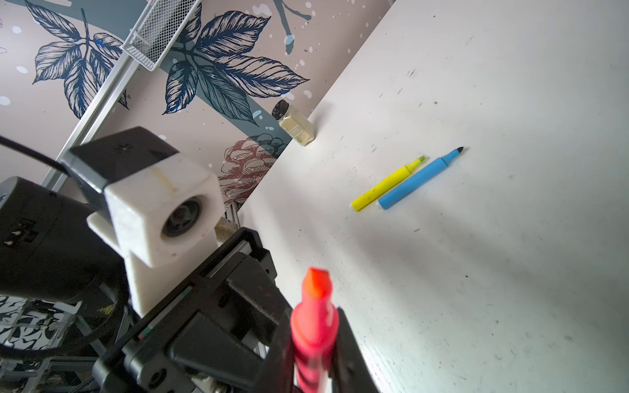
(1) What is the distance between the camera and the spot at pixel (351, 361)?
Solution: approximately 0.065 m
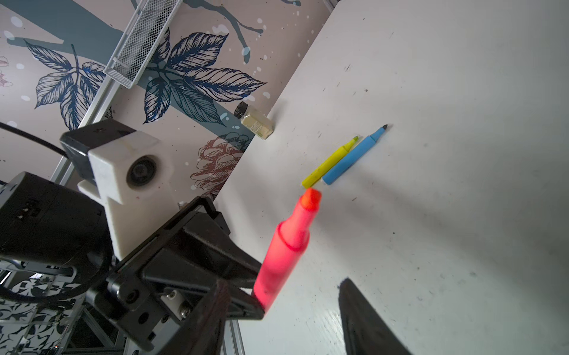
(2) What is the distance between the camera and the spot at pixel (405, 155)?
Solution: approximately 0.256 m
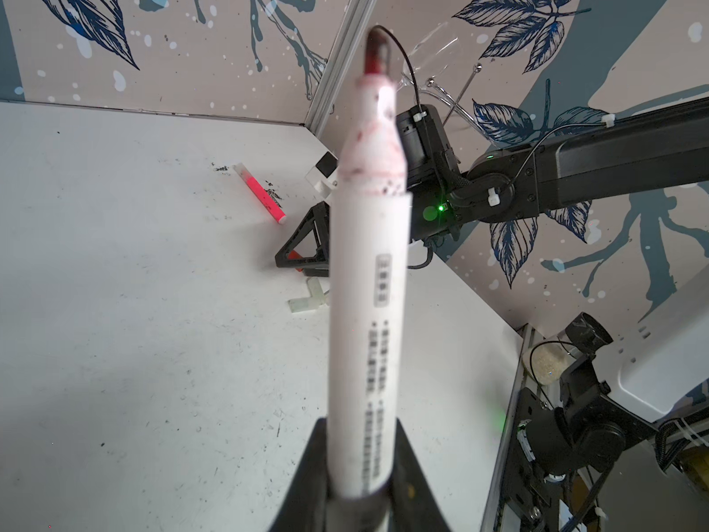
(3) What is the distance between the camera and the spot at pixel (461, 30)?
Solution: approximately 0.577 m
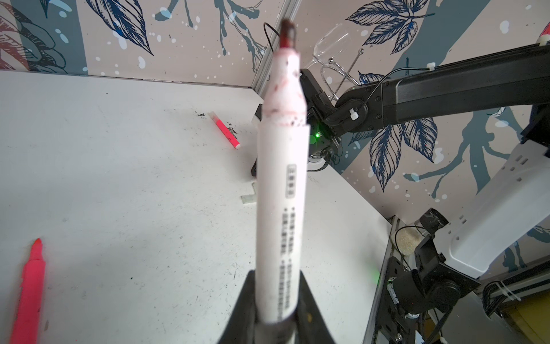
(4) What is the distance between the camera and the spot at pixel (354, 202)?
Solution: approximately 0.594 m
